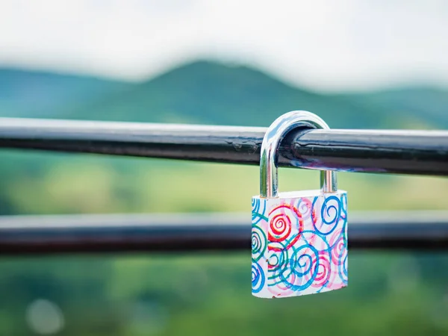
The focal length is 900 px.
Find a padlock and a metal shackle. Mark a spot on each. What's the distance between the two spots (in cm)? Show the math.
Padlock: pixel (296, 226), depth ≈ 37.5 cm
Metal shackle: pixel (273, 148), depth ≈ 35.7 cm
Difference in the image plane ≈ 3.4 cm
Depth difference = 37.5 − 35.7 = 1.8 cm
Distance = √(difference in the image plane² + depth difference²) = √(3.4² + 1.8²) = 3.8 cm
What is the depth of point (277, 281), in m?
0.373
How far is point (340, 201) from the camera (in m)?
0.393
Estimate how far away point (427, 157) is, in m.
0.295
